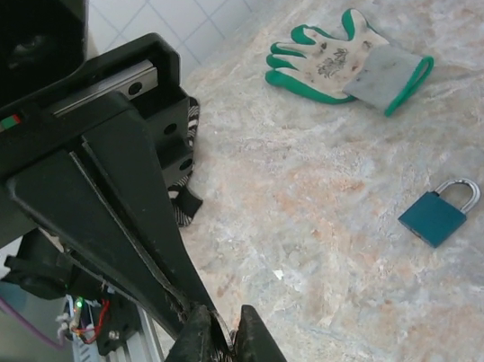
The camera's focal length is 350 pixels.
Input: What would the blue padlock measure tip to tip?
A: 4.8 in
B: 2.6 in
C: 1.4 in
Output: B
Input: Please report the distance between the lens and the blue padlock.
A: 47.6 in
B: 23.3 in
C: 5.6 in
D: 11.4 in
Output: D
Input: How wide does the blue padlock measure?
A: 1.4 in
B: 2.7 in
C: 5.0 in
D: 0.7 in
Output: A
